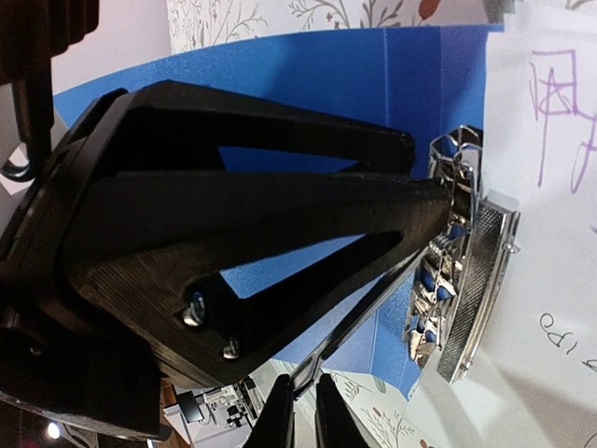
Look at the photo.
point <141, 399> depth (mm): 66
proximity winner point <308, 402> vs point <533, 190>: point <533, 190>
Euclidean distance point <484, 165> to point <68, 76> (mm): 667
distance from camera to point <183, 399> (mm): 3005
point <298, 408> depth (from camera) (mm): 367
